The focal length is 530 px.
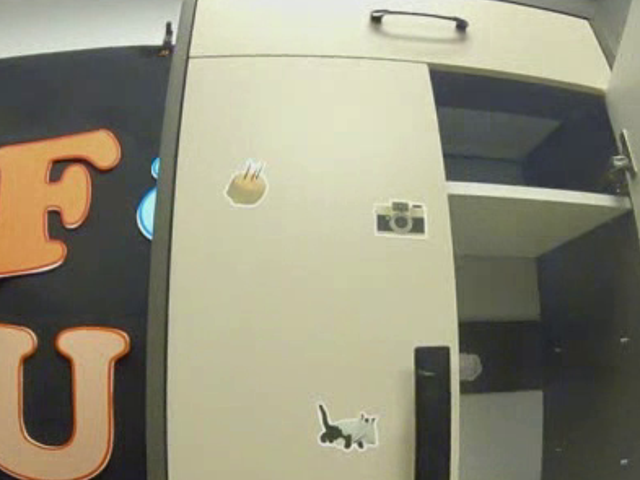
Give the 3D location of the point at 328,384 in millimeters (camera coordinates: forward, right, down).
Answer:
(388, 7, 127)

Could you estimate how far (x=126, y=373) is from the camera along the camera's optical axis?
74.2 cm

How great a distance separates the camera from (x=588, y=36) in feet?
1.82

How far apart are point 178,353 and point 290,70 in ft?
1.04

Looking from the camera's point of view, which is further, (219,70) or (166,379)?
(219,70)

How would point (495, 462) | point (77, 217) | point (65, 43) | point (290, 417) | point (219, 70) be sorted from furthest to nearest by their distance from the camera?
point (65, 43), point (77, 217), point (495, 462), point (219, 70), point (290, 417)

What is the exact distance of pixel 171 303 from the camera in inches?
15.71

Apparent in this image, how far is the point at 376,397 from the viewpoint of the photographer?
1.272ft

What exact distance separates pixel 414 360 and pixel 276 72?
0.33 meters

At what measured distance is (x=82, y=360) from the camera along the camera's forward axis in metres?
0.74

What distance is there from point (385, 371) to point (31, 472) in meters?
0.66

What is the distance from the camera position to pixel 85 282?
0.78 m

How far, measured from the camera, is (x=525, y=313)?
70.2 centimetres

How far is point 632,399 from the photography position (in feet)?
1.51

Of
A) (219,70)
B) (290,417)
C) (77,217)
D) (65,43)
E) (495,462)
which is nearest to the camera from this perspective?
(290,417)

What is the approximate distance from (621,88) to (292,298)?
0.45 metres

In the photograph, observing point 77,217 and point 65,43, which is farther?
point 65,43

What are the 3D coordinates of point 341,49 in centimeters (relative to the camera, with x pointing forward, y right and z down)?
(50.0, 2.4, -22.2)

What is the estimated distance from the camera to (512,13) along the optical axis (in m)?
0.54

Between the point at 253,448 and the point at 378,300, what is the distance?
166 millimetres

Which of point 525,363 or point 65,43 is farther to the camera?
point 65,43

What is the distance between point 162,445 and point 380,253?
249mm

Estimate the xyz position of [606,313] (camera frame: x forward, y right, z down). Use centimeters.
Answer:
(53.7, 33.6, 8.5)
